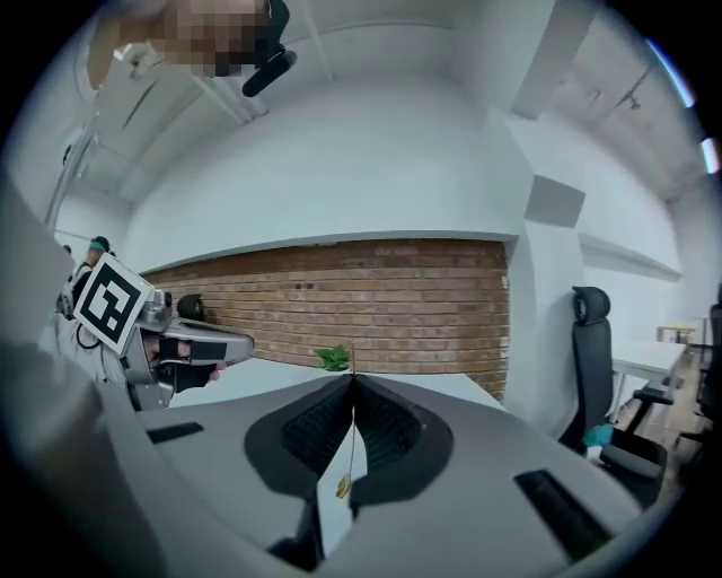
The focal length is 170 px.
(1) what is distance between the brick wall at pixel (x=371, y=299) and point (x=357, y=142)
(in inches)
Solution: approximately 35.1 in
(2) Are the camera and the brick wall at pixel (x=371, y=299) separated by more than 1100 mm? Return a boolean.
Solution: false
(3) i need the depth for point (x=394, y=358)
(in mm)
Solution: approximately 791 mm
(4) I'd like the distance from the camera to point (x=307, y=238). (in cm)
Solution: approximately 80.6 cm
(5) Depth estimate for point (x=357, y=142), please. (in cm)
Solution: approximately 79.3 cm
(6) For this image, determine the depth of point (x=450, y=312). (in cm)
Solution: approximately 76.9 cm
